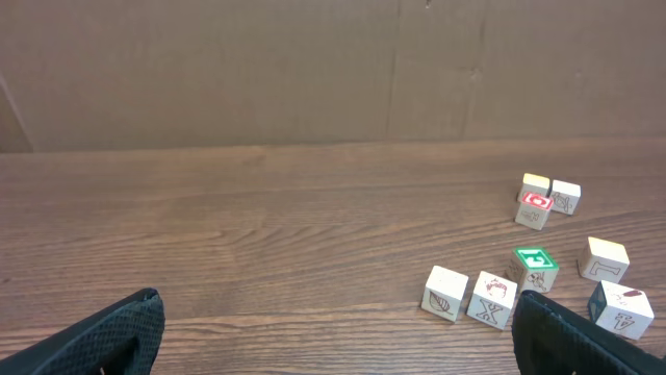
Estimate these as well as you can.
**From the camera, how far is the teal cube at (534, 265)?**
12.0 inches

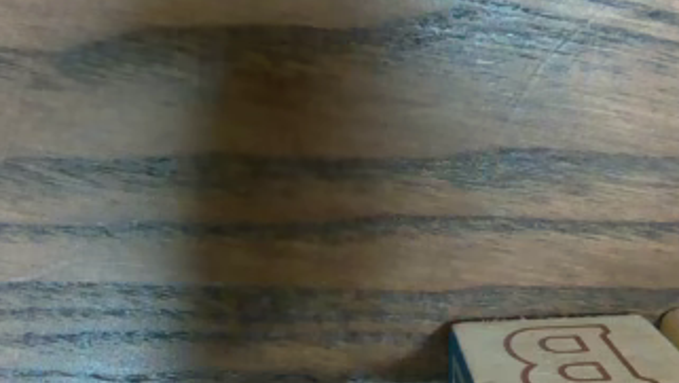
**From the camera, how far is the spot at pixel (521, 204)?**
4.1 inches

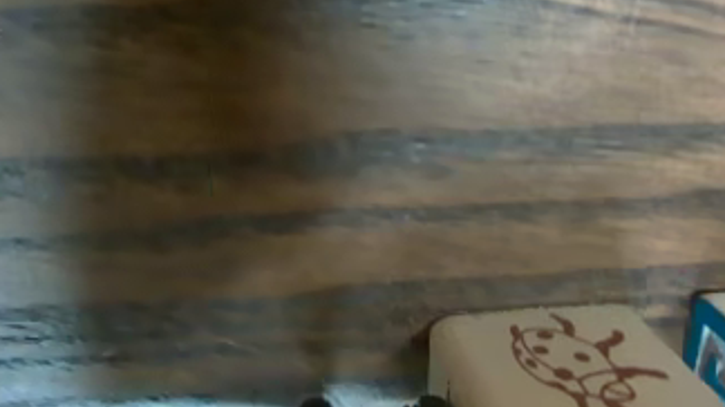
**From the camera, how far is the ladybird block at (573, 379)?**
3.4 inches

